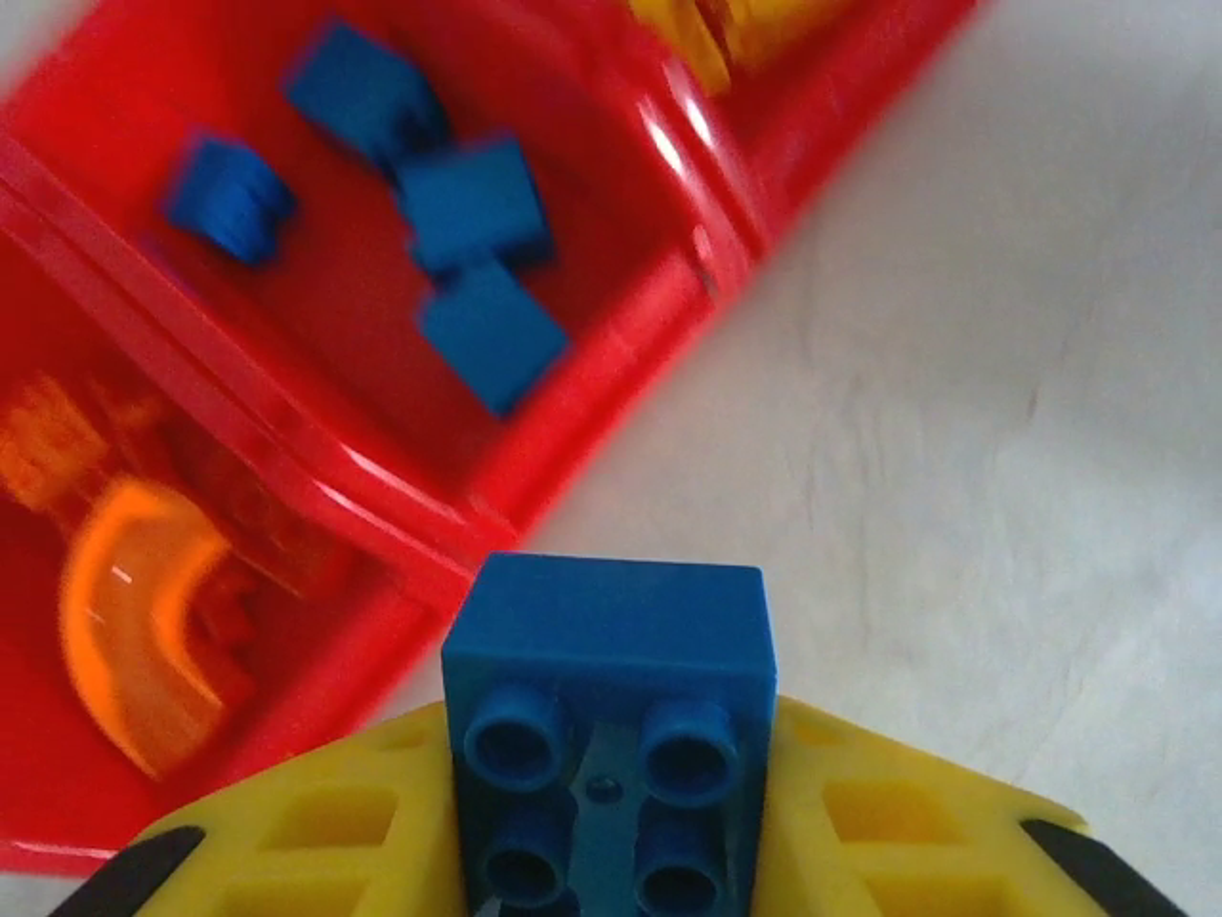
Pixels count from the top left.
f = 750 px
How wide is the small blue brick at (485, 325) from the gripper's point of view (cm)? Roughly is fine. -> 4
Depth estimate for the blue lego at (613, 682), please. (in cm) Roughly is fine. -> 7
